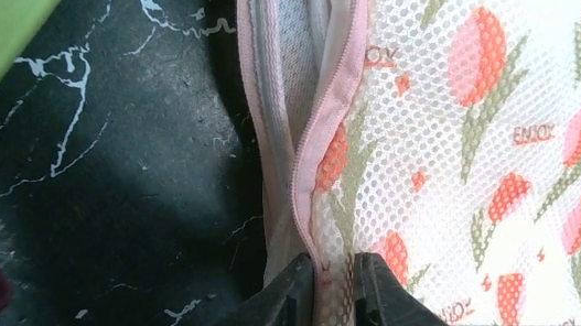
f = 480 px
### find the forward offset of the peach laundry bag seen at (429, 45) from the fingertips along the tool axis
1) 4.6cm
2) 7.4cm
1)

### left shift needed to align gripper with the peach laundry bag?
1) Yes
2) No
2)

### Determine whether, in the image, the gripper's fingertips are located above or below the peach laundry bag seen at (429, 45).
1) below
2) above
1)

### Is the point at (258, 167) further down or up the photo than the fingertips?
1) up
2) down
1)

